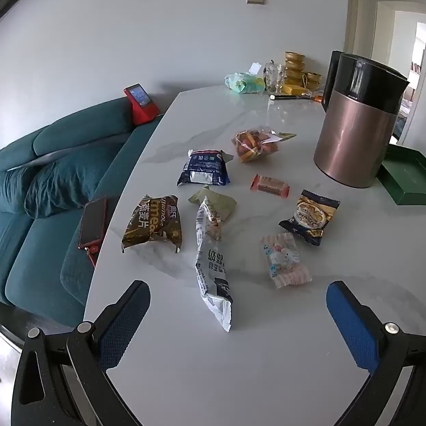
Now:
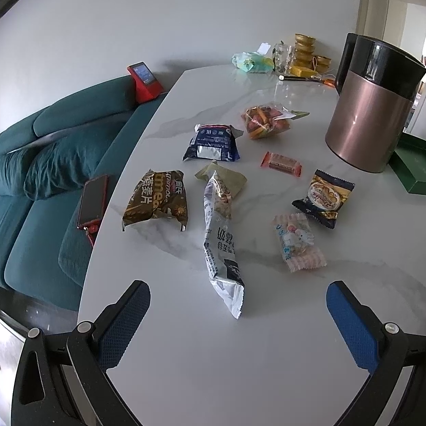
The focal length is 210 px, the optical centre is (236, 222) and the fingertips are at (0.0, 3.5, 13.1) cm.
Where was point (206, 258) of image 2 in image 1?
[198, 277]
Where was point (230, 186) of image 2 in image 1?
[221, 210]
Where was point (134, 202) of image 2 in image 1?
[132, 226]
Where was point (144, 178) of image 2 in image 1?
[141, 204]
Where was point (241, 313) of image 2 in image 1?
[231, 326]
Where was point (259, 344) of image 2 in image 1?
[249, 354]
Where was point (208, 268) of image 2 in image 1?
[199, 286]
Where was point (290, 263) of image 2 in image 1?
[276, 280]
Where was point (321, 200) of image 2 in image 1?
[306, 219]
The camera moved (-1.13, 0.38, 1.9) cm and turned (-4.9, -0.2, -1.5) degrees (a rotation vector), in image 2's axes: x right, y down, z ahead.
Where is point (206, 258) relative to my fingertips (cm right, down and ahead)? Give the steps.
Same point in image 1: (198, 277)
Lens distortion: small
Without the rotation = (198, 277) rotated by (4.9, 0.2, 1.5) degrees = (198, 257)
Shift in x = 198 − 206 = -8 px, too small to triangulate
Depth ≈ 18.1 cm
Right of the camera = (x − centre x) × depth ÷ focal length = (206 − 236) × 18.1 ÷ 210 = -2.6 cm
Down from the camera = (y − centre y) × depth ÷ focal length = (258 − 222) × 18.1 ÷ 210 = 3.1 cm
Offset = (right, down, depth) − fingertips = (-2.6, 3.1, 18.1) − (0.0, 3.5, 13.1) = (-2.6, -0.4, 5.0) cm
Would the fingertips close on that exact spot? no
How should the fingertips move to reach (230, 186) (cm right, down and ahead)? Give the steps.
Same point in image 1: (221, 210)
Lens distortion: small
Without the rotation = (221, 210) rotated by (4.9, 0.2, 1.5) degrees = (222, 191)
Shift in x = 222 − 230 = -8 px, too small to triangulate
Depth ≈ 26.6 cm
Right of the camera = (x − centre x) × depth ÷ focal length = (230 − 236) × 26.6 ÷ 210 = -0.8 cm
Down from the camera = (y − centre y) × depth ÷ focal length = (186 − 222) × 26.6 ÷ 210 = -4.6 cm
Offset = (right, down, depth) − fingertips = (-0.8, -4.6, 26.6) − (0.0, 3.5, 13.1) = (-0.8, -8.1, 13.5) cm
Would the fingertips close on that exact spot? no
